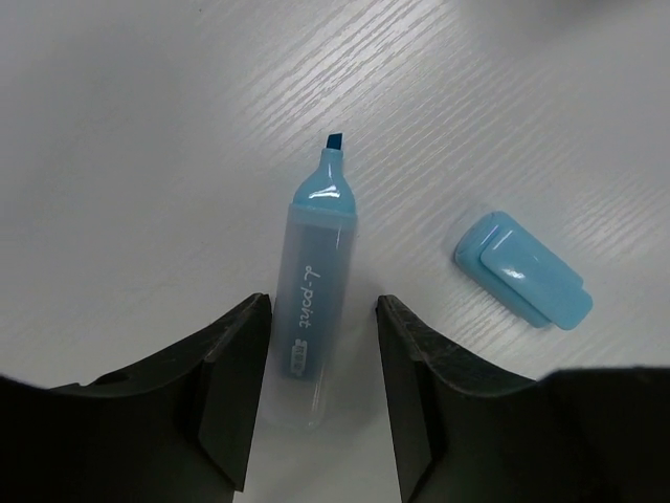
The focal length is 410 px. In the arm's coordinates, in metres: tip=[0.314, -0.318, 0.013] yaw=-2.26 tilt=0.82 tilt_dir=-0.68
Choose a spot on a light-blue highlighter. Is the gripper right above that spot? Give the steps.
Light-blue highlighter: at (314, 304)
Going straight down, the gripper lands at: (321, 302)
Error right in the picture ≈ -0.001 m
Error up in the picture ≈ 0.002 m
Picture right, in the arm's axes = (cos(yaw), sin(yaw)) = (cos(-2.26), sin(-2.26)) = (-0.636, -0.772)
Picture up, in the arm's axes = (-sin(yaw), cos(yaw)) = (0.772, -0.636)
Move = error right * picture right + error up * picture up = -0.001 * (-0.636, -0.772) + 0.002 * (0.772, -0.636) = (0.002, -0.001) m
New position = tip + move = (0.314, -0.318) + (0.002, -0.001) = (0.316, -0.319) m
Length of the move = sqrt(0.002^2 + (-0.001)^2) = 0.002 m
Lined up (within 0.02 m)? 0.002 < 0.02, so yes
